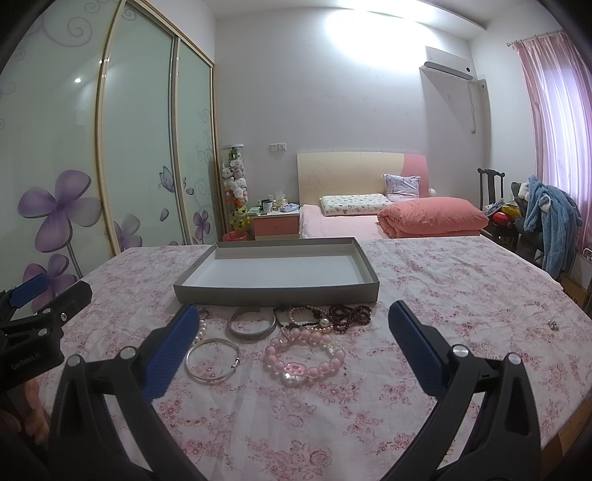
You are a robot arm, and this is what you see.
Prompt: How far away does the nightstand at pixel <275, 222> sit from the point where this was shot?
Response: Close to 7.2 feet.

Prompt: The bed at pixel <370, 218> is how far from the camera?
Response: Depth: 6.1 feet.

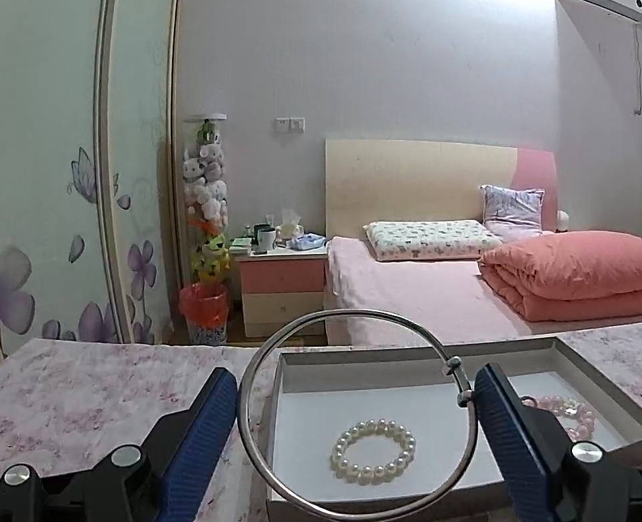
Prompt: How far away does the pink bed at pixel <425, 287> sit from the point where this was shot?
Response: Close to 5.3 feet.

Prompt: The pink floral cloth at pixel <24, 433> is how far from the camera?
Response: Depth: 1.0 feet.

